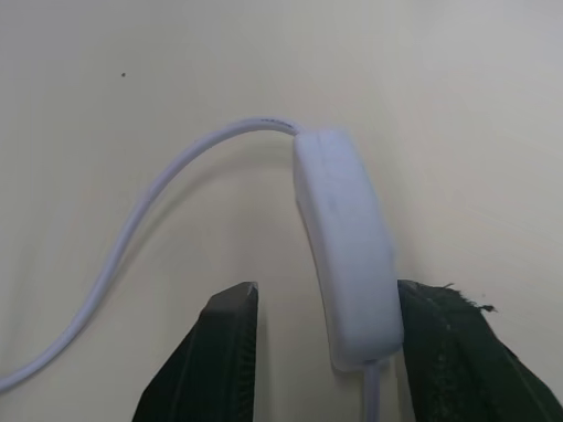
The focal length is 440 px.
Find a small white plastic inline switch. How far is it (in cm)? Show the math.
Pixel: (339, 207)
Opposite edges: (324, 131), (374, 361)
Size in pixels = √((374 − 324)² + (361 − 131)²) = 235 px
Real size ≈ 5.3 cm
Depth = focal length × real size / size in pixels = 440 × 5.3 / 235 = 9.9 cm
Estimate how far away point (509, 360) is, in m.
0.07
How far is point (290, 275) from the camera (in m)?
0.12
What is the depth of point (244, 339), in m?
0.08
